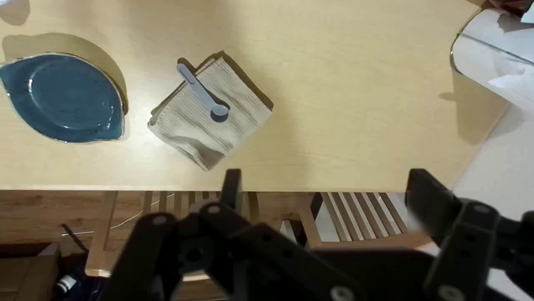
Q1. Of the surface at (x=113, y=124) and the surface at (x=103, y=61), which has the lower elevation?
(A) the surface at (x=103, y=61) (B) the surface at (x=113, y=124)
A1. A

